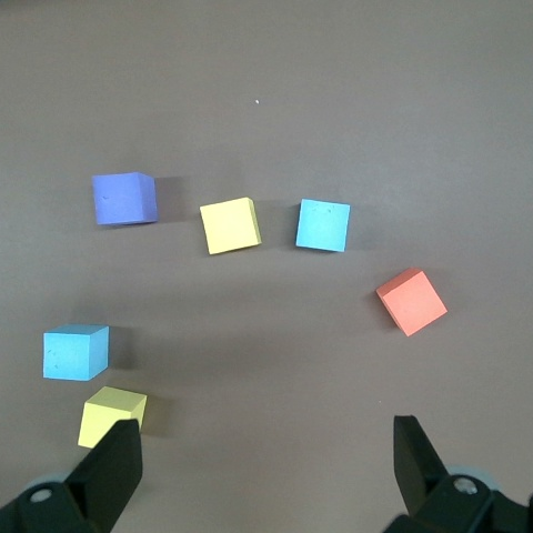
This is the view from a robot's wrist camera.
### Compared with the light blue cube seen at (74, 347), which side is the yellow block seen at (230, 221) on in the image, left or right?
right

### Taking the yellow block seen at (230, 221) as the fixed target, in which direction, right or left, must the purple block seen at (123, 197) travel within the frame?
right

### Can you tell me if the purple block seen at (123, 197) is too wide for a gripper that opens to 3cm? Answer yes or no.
yes

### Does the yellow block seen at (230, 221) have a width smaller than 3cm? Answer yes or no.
no

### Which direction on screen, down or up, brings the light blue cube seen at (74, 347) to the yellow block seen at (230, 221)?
up

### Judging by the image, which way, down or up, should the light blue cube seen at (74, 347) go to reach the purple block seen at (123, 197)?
up

